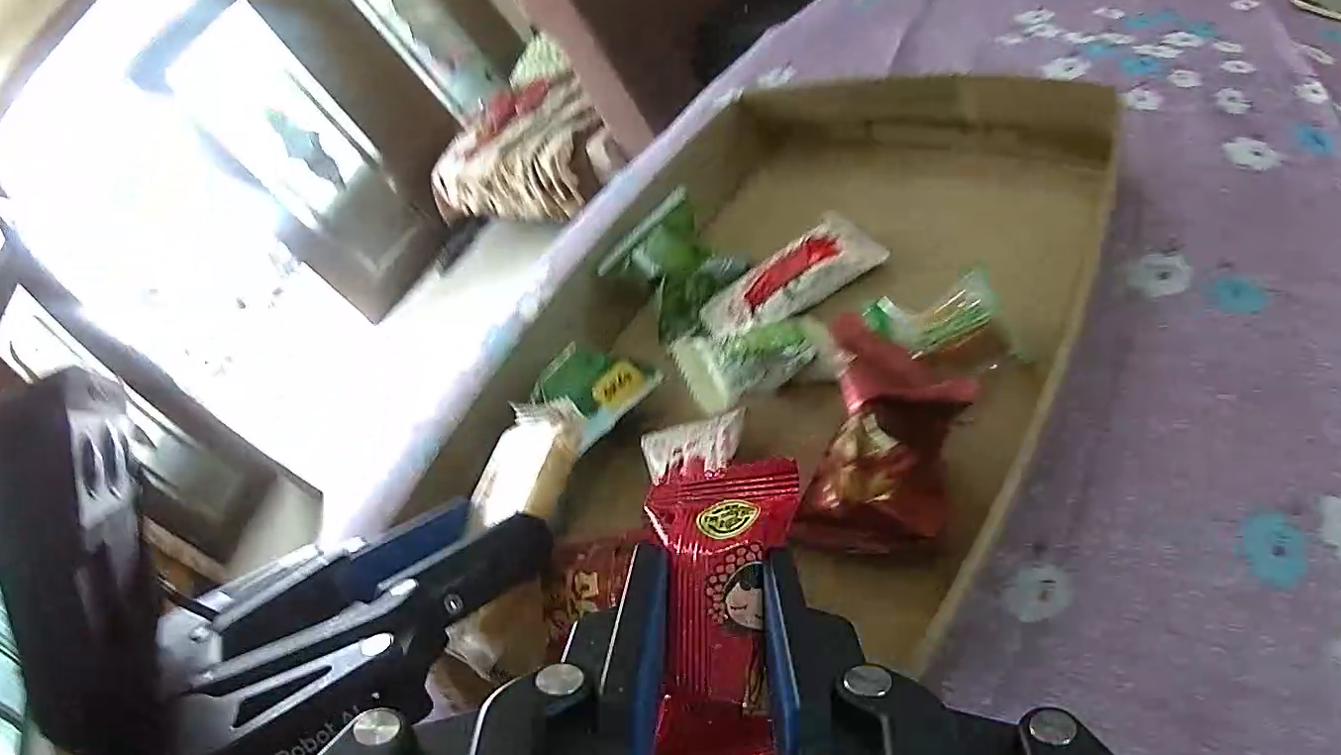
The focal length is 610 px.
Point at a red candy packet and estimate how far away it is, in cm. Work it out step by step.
Location: (876, 492)
Endpoints: (869, 553), (906, 350)
Size in the image = √((906 - 869)² + (553 - 350)²) = 206 px
Physical size ≈ 5.6 cm
Distance = focal length × physical size / size in the image = 610 × 5.6 / 206 = 16.6 cm
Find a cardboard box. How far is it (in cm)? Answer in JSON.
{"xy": [997, 174], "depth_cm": 22.3}
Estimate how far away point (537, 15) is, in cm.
111.0
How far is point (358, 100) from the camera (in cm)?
228.7
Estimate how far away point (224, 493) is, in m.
2.017
